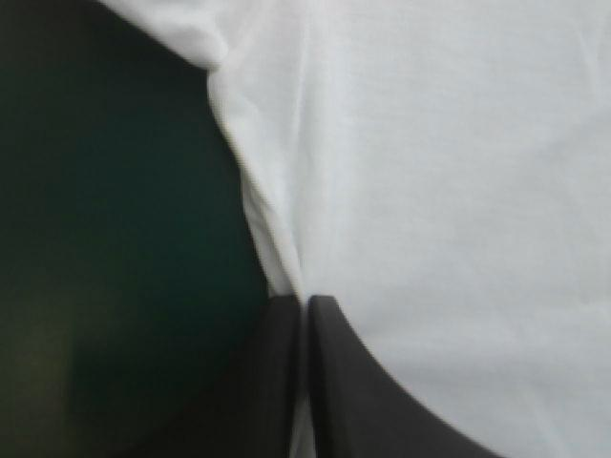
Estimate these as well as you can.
Measured from the camera, the farther of the spot at pixel [564, 442] and the spot at pixel [287, 313] is the spot at pixel [564, 442].
When the spot at pixel [256, 349] and the spot at pixel [241, 187] are compared by distance to the camera, the closer is the spot at pixel [256, 349].
The depth of the spot at pixel [373, 64] is 14 centimetres.
The range from the camera to the spot at pixel [425, 303] is 13 centimetres.
Straight-line distance, the spot at pixel [256, 349] to the spot at pixel [239, 111]: 7 centimetres.
Looking through the camera, the spot at pixel [239, 111] is about 13 centimetres away.
